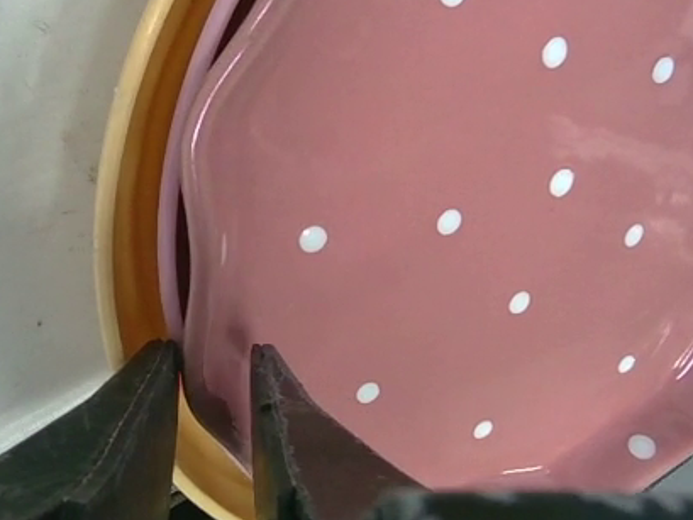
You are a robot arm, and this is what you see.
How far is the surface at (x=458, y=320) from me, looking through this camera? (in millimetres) The camera is 177mm from the surface at (x=458, y=320).
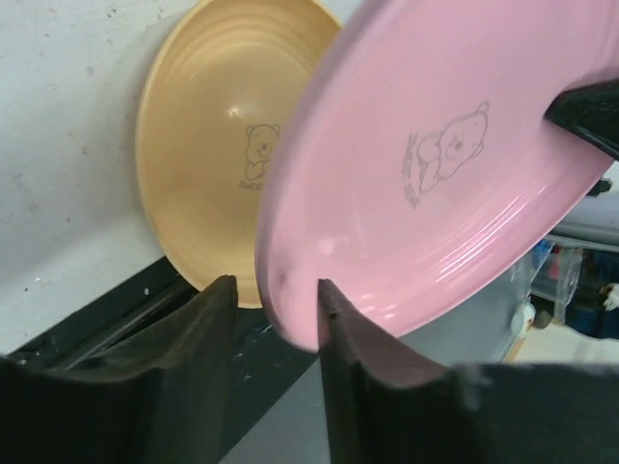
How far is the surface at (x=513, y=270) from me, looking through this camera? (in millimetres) The camera is 783mm from the surface at (x=513, y=270).
